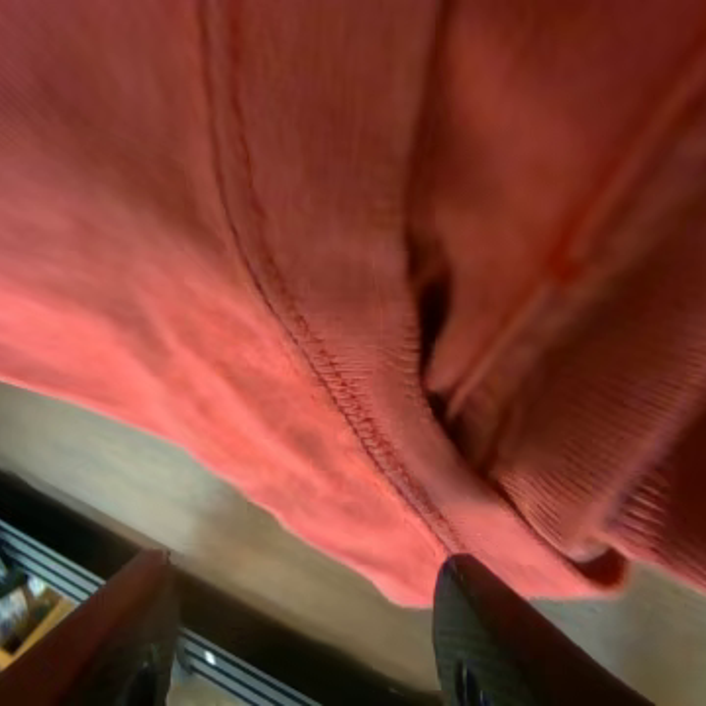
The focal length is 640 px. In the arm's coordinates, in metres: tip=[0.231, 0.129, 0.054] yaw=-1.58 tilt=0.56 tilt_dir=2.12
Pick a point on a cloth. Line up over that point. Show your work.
Cloth: at (481, 255)
Going straight down, the gripper lands at: (421, 383)
Offset right in the image ≈ 0.005 m
Offset up in the image ≈ 0.028 m
Image right, in the arm's axes = (cos(yaw), sin(yaw)) = (cos(-1.58), sin(-1.58)) = (-0.009, -1.000)
Image up, in the arm's axes = (-sin(yaw), cos(yaw)) = (1.000, -0.009)
Move = offset right × image right + offset up × image up = 0.005 × (-0.009, -1.000) + 0.028 × (1.000, -0.009) = (0.028, -0.005) m
Target = tip + move = (0.231, 0.129) + (0.028, -0.005) = (0.259, 0.124) m
Distance to move = √(0.028² + (-0.005)²) = 0.028 m
Already lined up (within 0.02 m)? 0.028 ≥ 0.02, so no
